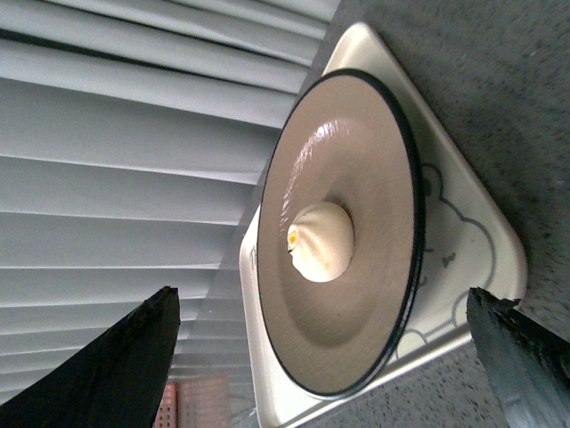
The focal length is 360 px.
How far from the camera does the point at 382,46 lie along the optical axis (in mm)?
266

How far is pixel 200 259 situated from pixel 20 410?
2.172 ft

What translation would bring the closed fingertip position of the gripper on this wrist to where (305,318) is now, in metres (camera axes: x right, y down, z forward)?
(0.009, 0.058, 0.183)

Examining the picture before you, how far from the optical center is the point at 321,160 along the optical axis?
29.0cm

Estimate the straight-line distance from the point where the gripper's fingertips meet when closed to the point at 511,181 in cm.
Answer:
12.8

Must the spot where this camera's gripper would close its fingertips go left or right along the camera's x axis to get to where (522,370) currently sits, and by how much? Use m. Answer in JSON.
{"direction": "right", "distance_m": 0.045}

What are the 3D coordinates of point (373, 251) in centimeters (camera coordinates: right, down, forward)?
(5.9, 2.2, 23.5)

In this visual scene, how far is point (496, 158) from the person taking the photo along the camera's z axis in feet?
0.578

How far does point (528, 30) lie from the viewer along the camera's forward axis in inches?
6.54

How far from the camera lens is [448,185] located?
19.7cm

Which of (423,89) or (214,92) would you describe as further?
(214,92)

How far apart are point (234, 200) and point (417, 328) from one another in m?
0.433

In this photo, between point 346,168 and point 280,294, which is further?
point 280,294

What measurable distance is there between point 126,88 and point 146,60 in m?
0.039

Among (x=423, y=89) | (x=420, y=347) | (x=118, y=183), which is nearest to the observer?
(x=420, y=347)

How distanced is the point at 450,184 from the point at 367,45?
0.148 m

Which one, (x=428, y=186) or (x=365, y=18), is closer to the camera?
(x=428, y=186)

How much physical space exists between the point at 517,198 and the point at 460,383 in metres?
0.100

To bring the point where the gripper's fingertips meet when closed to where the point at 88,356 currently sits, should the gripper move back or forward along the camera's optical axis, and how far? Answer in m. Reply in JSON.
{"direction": "back", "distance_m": 0.030}

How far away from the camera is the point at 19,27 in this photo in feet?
1.102

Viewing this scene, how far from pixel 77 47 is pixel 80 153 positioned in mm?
125

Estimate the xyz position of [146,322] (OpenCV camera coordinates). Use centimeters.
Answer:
(-3.2, 2.4, 8.2)

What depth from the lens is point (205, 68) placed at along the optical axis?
384 mm

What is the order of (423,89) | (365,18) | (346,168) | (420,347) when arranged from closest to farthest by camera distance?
(420,347) → (423,89) → (346,168) → (365,18)

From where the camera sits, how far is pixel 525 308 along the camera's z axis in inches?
6.23

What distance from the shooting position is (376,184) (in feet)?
0.770

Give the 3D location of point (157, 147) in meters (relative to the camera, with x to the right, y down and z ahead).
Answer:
(-0.168, -0.093, 0.464)
